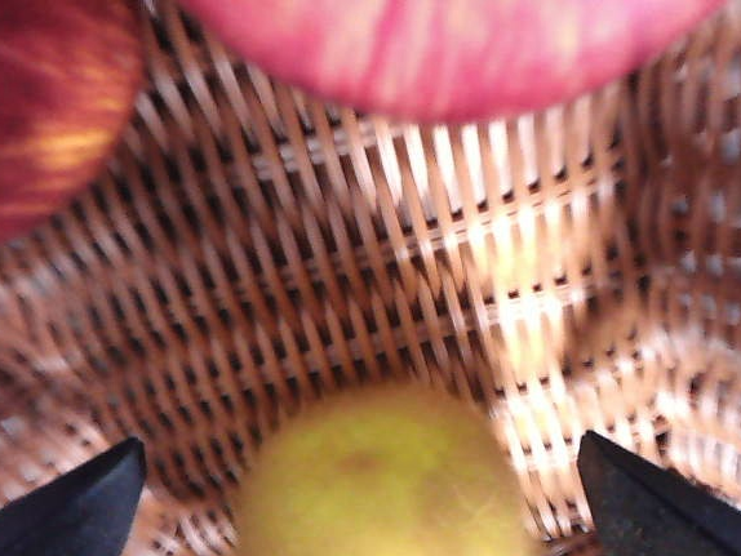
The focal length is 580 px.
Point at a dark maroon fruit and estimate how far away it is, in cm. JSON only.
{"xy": [20, 109], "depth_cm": 6.8}
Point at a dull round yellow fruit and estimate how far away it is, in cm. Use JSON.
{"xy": [387, 517], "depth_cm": 9.4}
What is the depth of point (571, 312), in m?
0.130
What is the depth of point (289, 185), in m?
0.118
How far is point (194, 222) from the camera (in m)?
0.122
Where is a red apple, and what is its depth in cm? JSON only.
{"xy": [458, 44], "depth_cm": 4.8}
